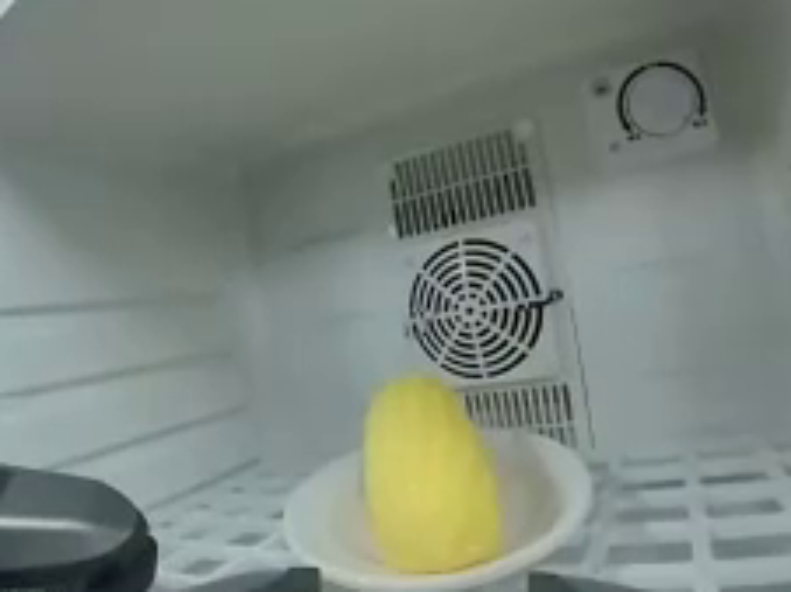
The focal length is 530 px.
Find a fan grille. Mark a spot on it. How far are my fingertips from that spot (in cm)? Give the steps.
Where the fingertips would meet: at (394, 560), depth ≈ 10.7 cm
Fan grille: at (474, 303), depth ≈ 30.9 cm
Ahead = object depth - fingertip depth = 30.9 - 10.7 = 20.2 cm
Right of the fingertips ≈ 3.5 cm
Down from the fingertips ≈ -5.8 cm
Total distance = sqrt(ahead^2 + right^2 + down^2) = sqrt(20.2^2 + 3.5^2 + (-5.8)^2) = 21.3 cm
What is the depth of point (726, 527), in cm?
16.1
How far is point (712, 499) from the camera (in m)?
0.185
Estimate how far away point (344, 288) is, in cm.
34.9
